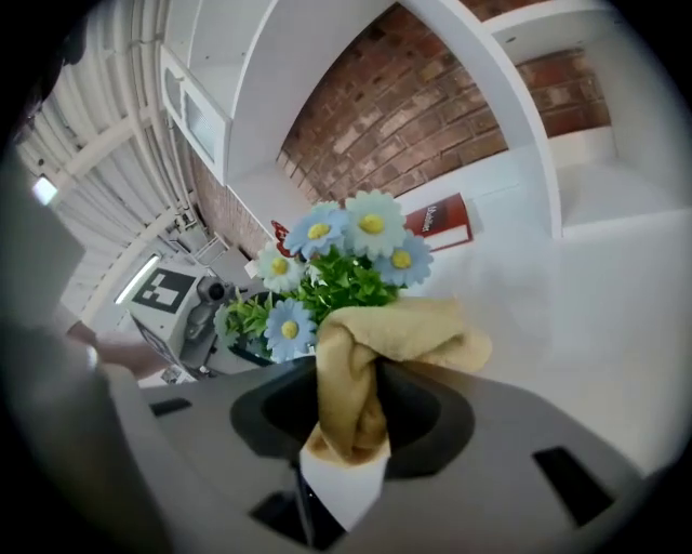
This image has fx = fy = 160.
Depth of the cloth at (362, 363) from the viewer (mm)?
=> 84 mm.
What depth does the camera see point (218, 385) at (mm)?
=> 47 mm.
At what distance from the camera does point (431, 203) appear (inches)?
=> 14.9 in.
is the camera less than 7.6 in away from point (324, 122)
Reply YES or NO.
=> NO.
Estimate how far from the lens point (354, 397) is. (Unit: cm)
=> 7.7 cm.
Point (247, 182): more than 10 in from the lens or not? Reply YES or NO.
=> YES.
